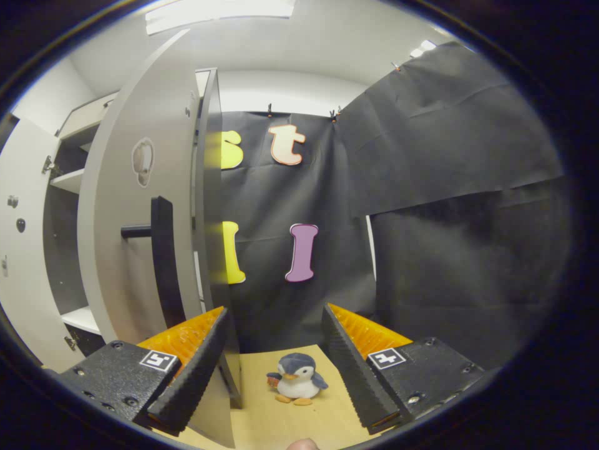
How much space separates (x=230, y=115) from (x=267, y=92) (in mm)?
369

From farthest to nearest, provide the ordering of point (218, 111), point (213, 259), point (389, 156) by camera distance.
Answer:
point (389, 156) → point (218, 111) → point (213, 259)

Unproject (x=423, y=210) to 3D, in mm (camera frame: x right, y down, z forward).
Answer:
(440, -57, 601)

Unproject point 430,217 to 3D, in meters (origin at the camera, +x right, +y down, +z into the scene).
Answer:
(0.458, -0.030, 0.582)

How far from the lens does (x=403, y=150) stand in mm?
634

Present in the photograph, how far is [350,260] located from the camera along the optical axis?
0.984 meters

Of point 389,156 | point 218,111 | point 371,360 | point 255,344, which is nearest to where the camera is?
point 371,360

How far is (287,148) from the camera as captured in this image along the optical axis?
3.194 ft

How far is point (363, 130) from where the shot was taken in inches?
32.98

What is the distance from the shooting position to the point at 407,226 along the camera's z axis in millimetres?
669

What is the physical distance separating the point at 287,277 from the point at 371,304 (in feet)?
1.617

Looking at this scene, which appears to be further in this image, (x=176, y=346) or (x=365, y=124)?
(x=365, y=124)

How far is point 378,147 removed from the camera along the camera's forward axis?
763 millimetres

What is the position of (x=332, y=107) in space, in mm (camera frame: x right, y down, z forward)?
(262, -921, 1147)

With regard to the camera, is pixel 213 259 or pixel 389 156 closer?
pixel 213 259

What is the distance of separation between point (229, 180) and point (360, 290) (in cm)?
90.6

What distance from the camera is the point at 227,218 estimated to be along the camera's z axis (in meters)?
0.841

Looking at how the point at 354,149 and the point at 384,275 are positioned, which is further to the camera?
the point at 354,149

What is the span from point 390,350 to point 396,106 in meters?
0.890

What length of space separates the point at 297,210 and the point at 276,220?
116mm

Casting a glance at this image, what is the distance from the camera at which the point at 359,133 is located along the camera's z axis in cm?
87.5

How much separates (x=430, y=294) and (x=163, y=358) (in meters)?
0.781

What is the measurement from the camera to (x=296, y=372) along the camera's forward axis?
39.2cm
